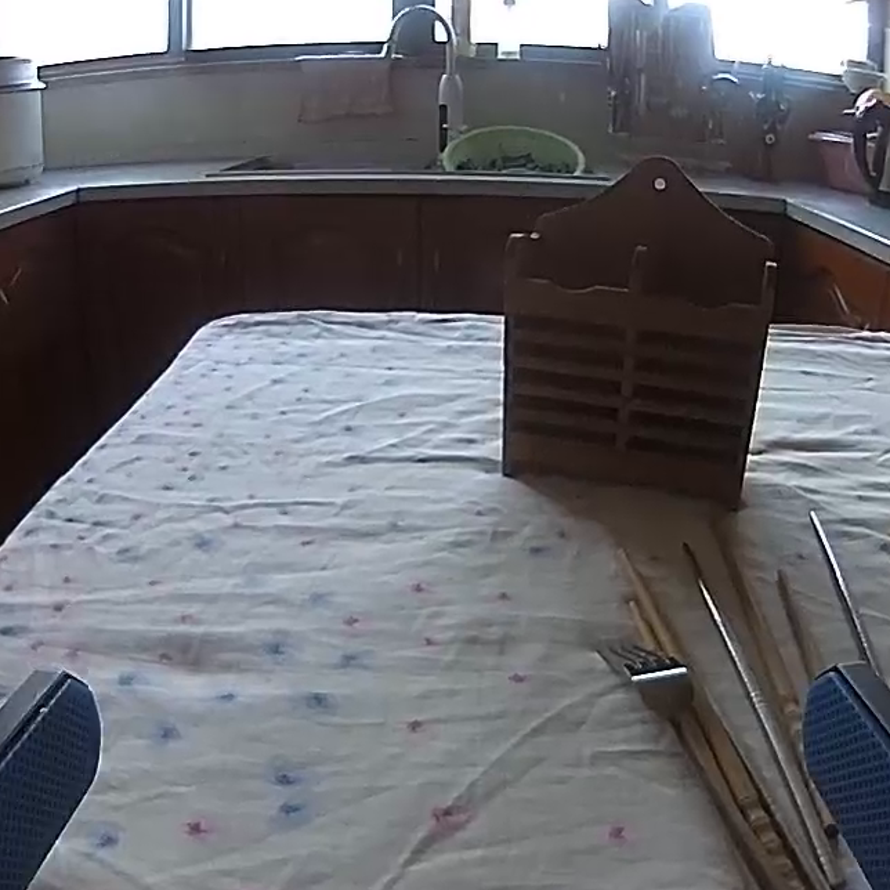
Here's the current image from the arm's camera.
**Is the wooden utensil holder at 636,295 narrow enough to fit between gripper fingers that open to 7 cm?
Options: Yes | No**
No

**left or right: which way must the wooden utensil holder at 636,295 shift to be centred horizontally in the frame?
Options: left | right**
left

